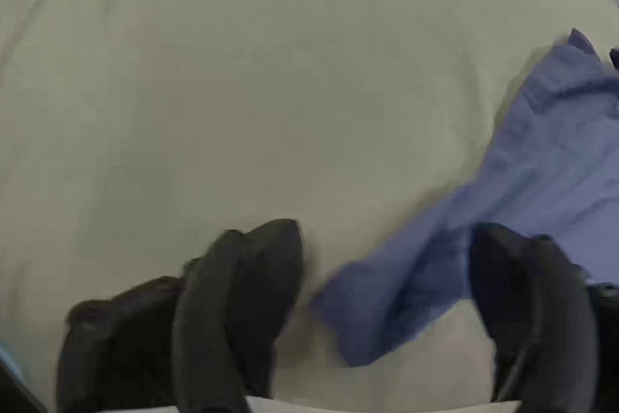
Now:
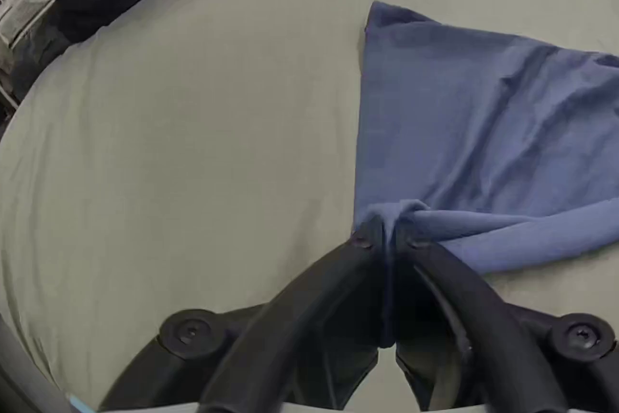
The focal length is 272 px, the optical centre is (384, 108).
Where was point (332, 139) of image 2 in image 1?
[454, 87]
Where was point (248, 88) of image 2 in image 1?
out of view
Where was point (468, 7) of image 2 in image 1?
[563, 20]
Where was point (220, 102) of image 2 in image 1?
out of view
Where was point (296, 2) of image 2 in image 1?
out of view
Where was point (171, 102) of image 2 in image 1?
out of view
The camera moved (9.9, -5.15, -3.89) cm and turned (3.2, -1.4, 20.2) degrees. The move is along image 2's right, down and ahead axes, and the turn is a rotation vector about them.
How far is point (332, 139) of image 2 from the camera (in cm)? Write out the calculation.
In image 1: (454, 87)
Lens distortion: small
With the camera's turn undone = (454, 87) rotated by (-3.2, 1.4, -20.2) degrees = (452, 78)
Disparity in x = 452 - 332 = 120 px
Pixels from centre = 452 - 384 = 68 px
Depth = (focal length * move right - pixels from centre * move ahead) / disparity = (272 * 9.9 - 68 * (-3.89)) / 120 = (2692.8 - (-264.52)) / 120 = 2957.32 / 120 = 24.6 cm
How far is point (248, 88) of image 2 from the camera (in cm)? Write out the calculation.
In image 1: out of view, so can't triangulate
Depth by eye ~ 27.2 cm
